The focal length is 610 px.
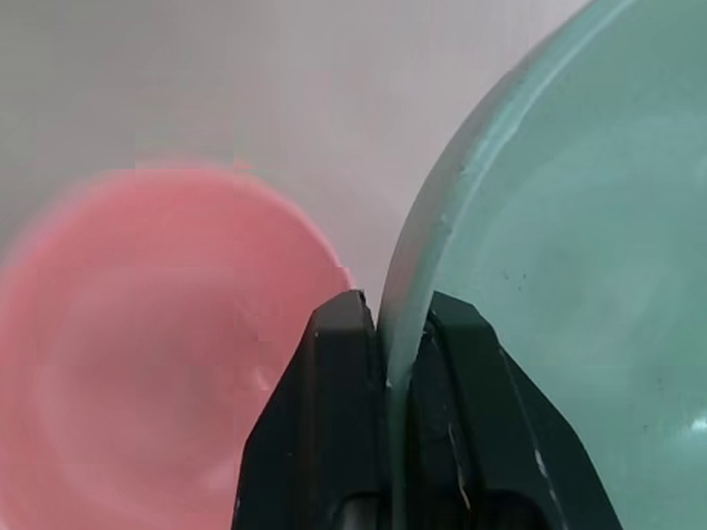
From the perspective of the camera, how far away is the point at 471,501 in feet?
0.206

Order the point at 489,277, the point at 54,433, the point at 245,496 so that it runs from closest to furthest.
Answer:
1. the point at 245,496
2. the point at 489,277
3. the point at 54,433

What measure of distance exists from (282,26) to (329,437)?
0.284 metres

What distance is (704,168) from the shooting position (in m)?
0.124

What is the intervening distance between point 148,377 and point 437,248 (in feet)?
0.573

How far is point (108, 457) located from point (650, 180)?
0.601 feet

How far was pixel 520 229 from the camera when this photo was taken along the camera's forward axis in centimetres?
11.4

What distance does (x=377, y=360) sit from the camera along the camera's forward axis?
0.243ft

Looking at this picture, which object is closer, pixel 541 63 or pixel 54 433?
pixel 541 63

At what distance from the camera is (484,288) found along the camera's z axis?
114mm

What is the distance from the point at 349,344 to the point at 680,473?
102 mm

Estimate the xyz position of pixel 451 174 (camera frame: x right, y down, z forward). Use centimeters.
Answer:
(1.2, -1.1, 7.5)

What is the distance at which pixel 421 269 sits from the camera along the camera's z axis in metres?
0.073

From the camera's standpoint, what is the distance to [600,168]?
0.382ft

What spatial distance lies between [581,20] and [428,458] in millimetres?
54

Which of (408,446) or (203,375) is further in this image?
(203,375)

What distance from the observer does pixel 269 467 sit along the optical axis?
2.51 inches

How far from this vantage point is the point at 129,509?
0.204 m

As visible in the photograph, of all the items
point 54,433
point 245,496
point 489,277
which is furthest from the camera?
point 54,433

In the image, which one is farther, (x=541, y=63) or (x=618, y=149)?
(x=618, y=149)

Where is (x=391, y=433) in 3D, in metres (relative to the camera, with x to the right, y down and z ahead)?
(0.004, 0.020, 0.074)

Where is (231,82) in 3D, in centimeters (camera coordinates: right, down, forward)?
(-5.7, -8.5, 27.7)

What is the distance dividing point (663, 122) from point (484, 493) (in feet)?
0.289
